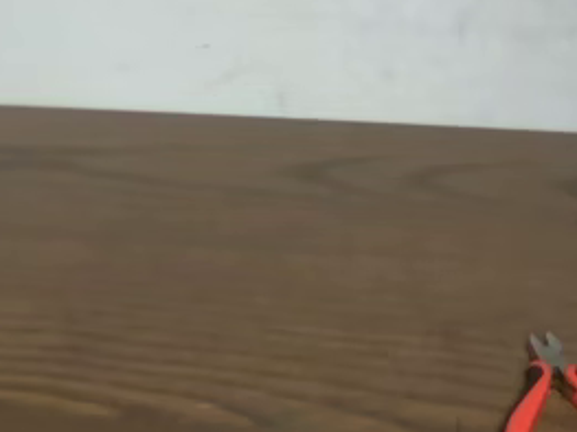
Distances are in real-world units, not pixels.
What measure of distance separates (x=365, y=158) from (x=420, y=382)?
0.243 meters

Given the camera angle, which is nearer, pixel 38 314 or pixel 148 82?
pixel 38 314

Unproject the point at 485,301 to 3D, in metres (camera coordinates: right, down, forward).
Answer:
(0.112, 0.048, 0.397)

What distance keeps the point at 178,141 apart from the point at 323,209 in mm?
155

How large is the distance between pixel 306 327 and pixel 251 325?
29 mm

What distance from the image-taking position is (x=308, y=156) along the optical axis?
1.820 feet

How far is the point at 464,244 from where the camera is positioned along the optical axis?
44.7 centimetres

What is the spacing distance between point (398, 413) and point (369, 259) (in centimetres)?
12.5

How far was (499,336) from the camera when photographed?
0.371 m

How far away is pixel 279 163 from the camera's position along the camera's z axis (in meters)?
0.544

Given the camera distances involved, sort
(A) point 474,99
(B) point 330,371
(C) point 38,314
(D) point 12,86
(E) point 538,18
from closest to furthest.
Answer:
(B) point 330,371
(C) point 38,314
(E) point 538,18
(A) point 474,99
(D) point 12,86

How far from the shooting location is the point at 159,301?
0.400 m

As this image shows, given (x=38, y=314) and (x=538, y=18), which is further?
(x=538, y=18)

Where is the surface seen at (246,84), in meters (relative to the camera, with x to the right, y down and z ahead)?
(-0.034, -0.110, 0.603)

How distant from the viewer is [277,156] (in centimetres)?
55.5

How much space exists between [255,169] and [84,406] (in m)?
0.249

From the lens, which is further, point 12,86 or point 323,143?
point 12,86

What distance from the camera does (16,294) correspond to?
405 millimetres

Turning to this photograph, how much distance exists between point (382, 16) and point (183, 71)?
171 millimetres

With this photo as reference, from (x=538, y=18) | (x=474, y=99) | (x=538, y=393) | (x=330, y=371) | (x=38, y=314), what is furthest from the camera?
(x=474, y=99)

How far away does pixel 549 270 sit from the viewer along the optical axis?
1.386 ft

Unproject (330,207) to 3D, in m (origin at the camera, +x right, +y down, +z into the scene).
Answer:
(0.029, -0.006, 0.488)

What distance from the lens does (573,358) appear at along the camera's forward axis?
0.356 metres
